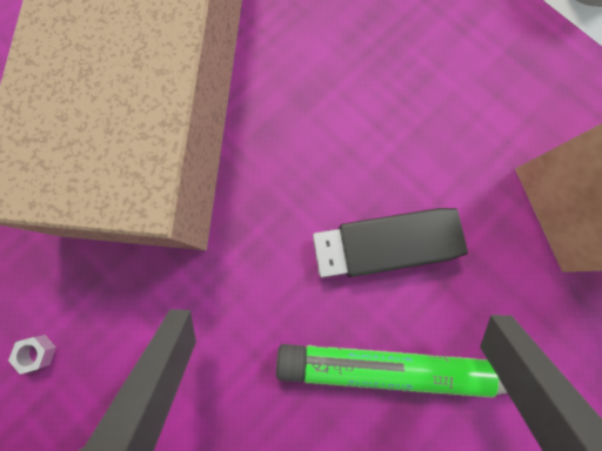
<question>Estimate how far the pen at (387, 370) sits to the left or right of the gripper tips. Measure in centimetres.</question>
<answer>right: 1.5 centimeters</answer>
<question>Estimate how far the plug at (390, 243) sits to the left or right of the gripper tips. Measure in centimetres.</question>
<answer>right: 1.8 centimeters</answer>
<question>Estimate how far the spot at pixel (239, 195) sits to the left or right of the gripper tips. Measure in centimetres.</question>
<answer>left: 3.3 centimeters</answer>
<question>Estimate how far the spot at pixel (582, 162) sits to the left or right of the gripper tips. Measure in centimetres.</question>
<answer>right: 6.8 centimeters</answer>
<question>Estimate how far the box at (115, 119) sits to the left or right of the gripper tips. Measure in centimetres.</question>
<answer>left: 5.8 centimeters</answer>
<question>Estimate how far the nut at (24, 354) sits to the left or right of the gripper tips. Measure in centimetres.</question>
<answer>left: 9.8 centimeters</answer>
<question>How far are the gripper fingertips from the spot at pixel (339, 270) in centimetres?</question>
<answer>approx. 2.0 centimeters</answer>
